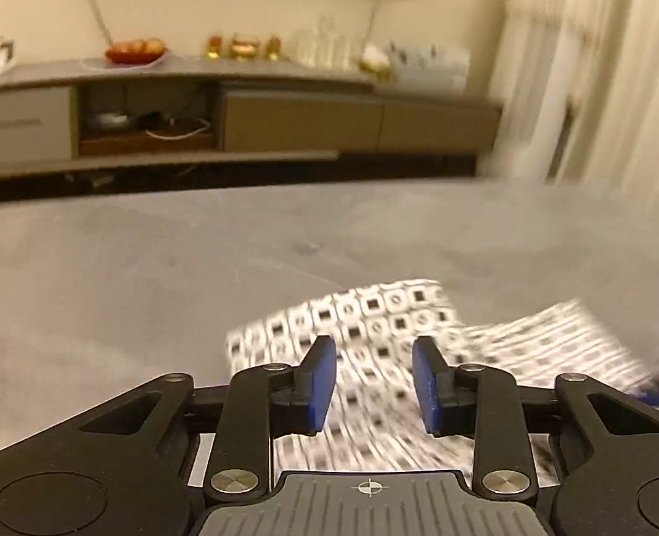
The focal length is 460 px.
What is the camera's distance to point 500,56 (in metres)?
1.81

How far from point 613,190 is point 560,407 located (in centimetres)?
93.8

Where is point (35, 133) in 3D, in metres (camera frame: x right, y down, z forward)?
(-0.913, -0.391, 1.159)

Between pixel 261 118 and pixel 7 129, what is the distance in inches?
33.00

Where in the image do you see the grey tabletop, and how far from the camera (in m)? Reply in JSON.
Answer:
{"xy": [118, 287], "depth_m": 0.361}

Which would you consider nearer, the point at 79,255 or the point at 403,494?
the point at 403,494

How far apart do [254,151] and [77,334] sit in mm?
1250

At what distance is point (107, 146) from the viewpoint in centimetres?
131.3

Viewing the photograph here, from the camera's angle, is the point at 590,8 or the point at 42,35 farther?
the point at 590,8

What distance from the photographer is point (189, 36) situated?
1502 mm

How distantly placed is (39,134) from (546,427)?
1.50 meters

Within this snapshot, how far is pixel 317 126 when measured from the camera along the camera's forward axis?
4.941ft

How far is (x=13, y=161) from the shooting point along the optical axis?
1168 mm

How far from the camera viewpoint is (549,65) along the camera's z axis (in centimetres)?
166.2

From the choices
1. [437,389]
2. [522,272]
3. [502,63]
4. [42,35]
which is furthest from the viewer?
[502,63]

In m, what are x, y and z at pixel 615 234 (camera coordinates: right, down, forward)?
(0.441, -0.049, 0.615)

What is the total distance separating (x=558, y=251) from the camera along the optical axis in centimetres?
52.9

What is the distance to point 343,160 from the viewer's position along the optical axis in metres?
1.65
